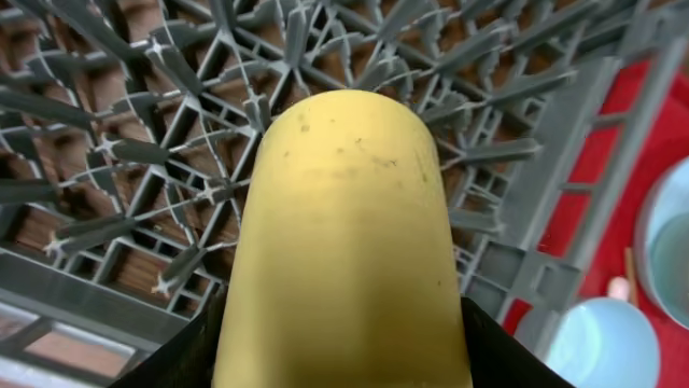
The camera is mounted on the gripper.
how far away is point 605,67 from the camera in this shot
The depth at point 605,67 is 25.6 centimetres.
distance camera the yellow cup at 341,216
In this image, the depth of the yellow cup at 341,216 is roughly 7.8 centimetres.
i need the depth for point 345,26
Point 345,26 appears at a camera distance of 27.0 centimetres.
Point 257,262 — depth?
The z-distance from the camera to point 257,262 is 7.9 centimetres.
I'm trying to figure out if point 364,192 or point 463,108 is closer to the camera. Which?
Comparing point 364,192 with point 463,108, the nearer to the camera is point 364,192.
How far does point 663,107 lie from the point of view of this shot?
The estimated depth of point 663,107 from the camera is 33.3 centimetres.
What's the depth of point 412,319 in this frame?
Along the camera's viewing axis, point 412,319 is 7.1 centimetres out.
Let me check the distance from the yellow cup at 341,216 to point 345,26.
The Euclidean distance from the yellow cup at 341,216 to point 345,26 measures 23.5 centimetres.
